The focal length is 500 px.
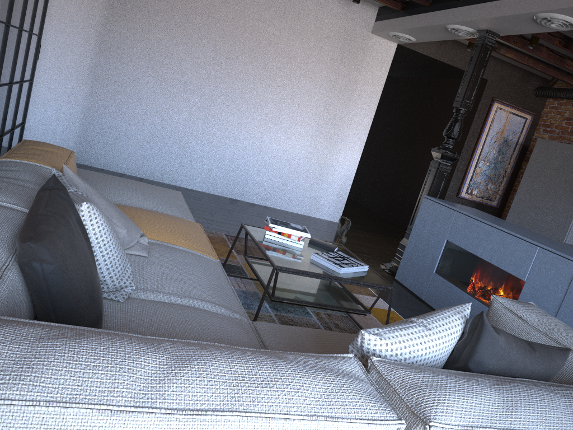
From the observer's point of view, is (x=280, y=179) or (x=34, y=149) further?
(x=280, y=179)

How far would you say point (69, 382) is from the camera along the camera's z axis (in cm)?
80

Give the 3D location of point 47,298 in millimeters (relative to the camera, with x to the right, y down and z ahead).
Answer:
(-602, 202, 1249)

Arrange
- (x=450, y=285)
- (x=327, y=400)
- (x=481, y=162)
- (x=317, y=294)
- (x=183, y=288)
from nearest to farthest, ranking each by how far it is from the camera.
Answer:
(x=327, y=400)
(x=183, y=288)
(x=317, y=294)
(x=450, y=285)
(x=481, y=162)

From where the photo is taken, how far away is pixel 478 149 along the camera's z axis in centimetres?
704

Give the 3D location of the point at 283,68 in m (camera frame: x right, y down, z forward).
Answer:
(-0.03, -1.79, 5.92)

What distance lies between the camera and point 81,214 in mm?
1515

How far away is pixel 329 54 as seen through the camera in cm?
604

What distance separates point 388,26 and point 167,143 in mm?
2902

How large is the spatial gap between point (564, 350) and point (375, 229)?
5495 mm

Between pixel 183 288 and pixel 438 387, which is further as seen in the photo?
pixel 183 288

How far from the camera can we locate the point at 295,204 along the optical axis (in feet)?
21.2

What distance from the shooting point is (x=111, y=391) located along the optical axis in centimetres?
82

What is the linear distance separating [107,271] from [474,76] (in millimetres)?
3992

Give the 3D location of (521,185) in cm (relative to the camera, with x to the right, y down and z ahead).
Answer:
(305, -42, 644)

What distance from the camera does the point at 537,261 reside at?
10.7 feet

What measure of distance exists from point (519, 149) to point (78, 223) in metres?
7.10

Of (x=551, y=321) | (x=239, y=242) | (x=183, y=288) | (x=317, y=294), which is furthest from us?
(x=239, y=242)

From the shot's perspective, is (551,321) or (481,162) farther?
(481,162)

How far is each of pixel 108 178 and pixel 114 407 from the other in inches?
111

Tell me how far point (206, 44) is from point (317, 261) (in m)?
3.64

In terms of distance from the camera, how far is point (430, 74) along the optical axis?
7.81 metres

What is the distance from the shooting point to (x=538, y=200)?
242 inches
